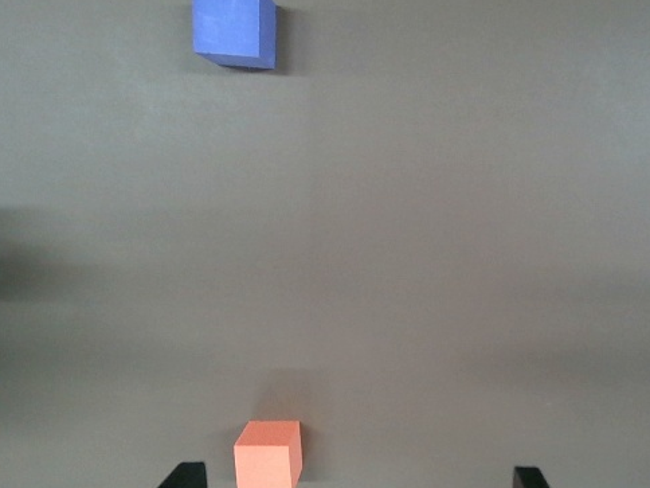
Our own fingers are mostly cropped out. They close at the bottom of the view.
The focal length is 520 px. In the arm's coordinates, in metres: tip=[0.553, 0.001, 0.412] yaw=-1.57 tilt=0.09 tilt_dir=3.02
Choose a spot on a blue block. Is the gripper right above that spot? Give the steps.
Blue block: at (233, 12)
Where the gripper would land: (390, 262)
Gap right in the picture: about -0.136 m
Gap up in the picture: about 0.237 m
Picture right, in the arm's axes = (cos(yaw), sin(yaw)) = (cos(-1.57), sin(-1.57)) = (0.001, -1.000)
Picture up, in the arm's axes = (-sin(yaw), cos(yaw)) = (1.000, 0.001)
Move = gap right * picture right + gap up * picture up = -0.136 * (0.001, -1.000) + 0.237 * (1.000, 0.001) = (0.237, 0.136) m
Goal = tip + move = (0.553, 0.001) + (0.237, 0.136) = (0.790, 0.137) m
Length of the move = sqrt(0.237^2 + 0.136^2) = 0.273 m
Lined up (within 0.02 m)? 0.273 >= 0.02, so no
